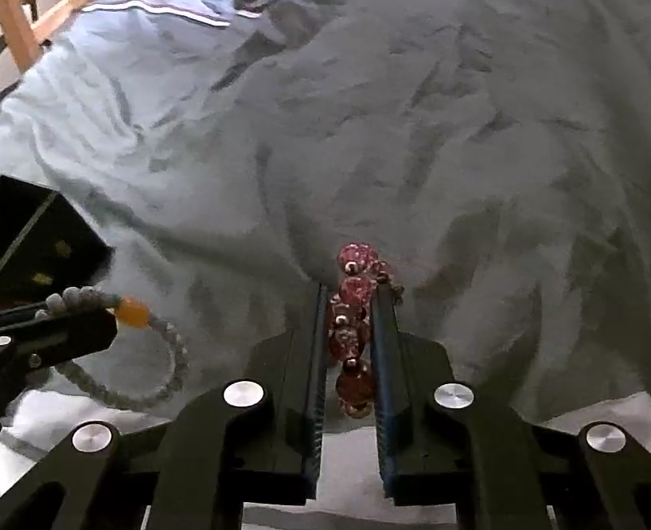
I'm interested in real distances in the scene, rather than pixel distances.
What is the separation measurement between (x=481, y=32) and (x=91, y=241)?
0.343m

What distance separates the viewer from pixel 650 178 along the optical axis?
209 mm

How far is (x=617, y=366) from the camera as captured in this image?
162mm

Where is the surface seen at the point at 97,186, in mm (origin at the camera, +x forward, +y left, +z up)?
(367, 186, 58)

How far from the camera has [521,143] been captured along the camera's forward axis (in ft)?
0.856

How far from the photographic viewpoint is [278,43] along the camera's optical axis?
45.0 cm

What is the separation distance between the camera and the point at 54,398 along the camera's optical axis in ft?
0.868

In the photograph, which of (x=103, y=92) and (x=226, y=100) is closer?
(x=226, y=100)

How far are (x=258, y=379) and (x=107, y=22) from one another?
2.022 ft

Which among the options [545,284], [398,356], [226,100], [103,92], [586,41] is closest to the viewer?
[398,356]

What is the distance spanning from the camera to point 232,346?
10.11 inches

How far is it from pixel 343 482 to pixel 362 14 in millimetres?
394

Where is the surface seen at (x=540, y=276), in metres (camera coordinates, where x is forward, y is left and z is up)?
(0.200, -0.093, -0.007)

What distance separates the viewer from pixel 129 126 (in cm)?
43.8

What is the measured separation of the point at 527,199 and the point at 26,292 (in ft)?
1.057

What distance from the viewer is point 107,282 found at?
1.045 ft

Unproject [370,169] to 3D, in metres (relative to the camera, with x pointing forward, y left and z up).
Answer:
(0.296, -0.027, 0.058)

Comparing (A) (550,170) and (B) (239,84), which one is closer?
(A) (550,170)

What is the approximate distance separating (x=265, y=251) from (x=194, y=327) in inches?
2.37

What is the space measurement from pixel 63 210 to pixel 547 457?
0.340 metres

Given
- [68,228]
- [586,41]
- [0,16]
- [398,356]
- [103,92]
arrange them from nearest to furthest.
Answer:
[398,356] < [586,41] < [68,228] < [103,92] < [0,16]

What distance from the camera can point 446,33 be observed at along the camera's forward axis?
1.166ft

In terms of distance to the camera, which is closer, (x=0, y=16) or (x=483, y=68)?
(x=483, y=68)
